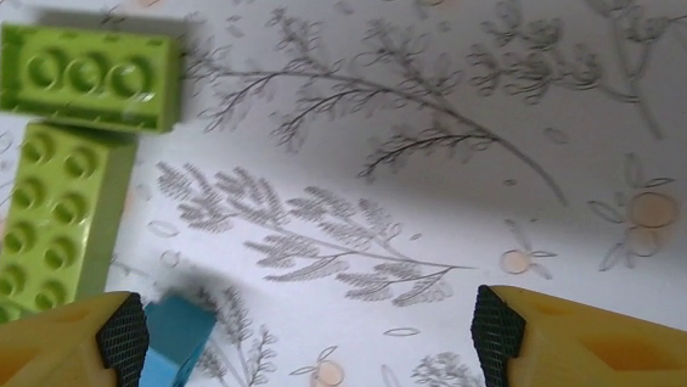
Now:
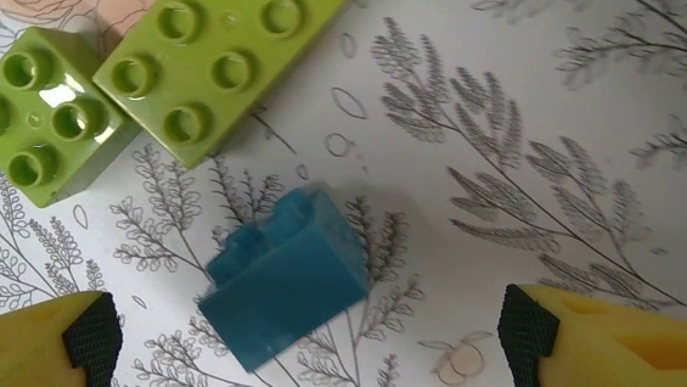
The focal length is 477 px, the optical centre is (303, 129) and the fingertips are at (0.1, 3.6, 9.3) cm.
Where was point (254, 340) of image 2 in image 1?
out of view
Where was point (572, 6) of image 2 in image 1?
[264, 100]
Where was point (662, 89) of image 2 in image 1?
[351, 125]
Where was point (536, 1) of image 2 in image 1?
[241, 108]
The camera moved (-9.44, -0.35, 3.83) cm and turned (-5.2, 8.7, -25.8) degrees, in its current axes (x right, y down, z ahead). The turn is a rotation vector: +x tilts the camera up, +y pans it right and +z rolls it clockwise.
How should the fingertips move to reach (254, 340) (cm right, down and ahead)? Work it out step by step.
Same point in image 1: out of view, so can't triangulate
Depth by eye ~ 10.0 cm
Right of the camera = (x - centre x) * depth / focal length = (254 - 303) * 10.0 / 477 = -1.0 cm
Down from the camera = (y - centre y) * depth / focal length = (340 - 129) * 10.0 / 477 = 4.4 cm
Offset = (right, down, depth) - fingertips = (-1.0, 4.4, 10.0) - (0.1, 3.6, 9.3) = (-1.1, 0.8, 0.7) cm
Between the fingers? maybe
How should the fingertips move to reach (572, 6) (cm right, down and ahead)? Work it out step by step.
Same point in image 1: (264, 100)
Lens distortion: small
With the camera's turn undone = (264, 100) rotated by (5.2, -8.7, 25.8) degrees = (218, 25)
Shift in x = 218 - 572 = -354 px
Pixels from centre = 218 - 303 = -85 px
Depth = (focal length * move right - pixels from centre * move ahead) / shift = (477 * (-9.44) - (-85) * 3.83) / (-354) = (-4502.88 - (-325.55)) / (-354) = -4177.33 / (-354) = 11.8 cm
Right of the camera = (x - centre x) * depth / focal length = (572 - 303) * 11.8 / 477 = 6.7 cm
Down from the camera = (y - centre y) * depth / focal length = (6 - 129) * 11.8 / 477 = -3.0 cm
Offset = (right, down, depth) - fingertips = (6.7, -3.0, 11.8) - (0.1, 3.6, 9.3) = (6.6, -6.6, 2.5) cm
Between the fingers? no
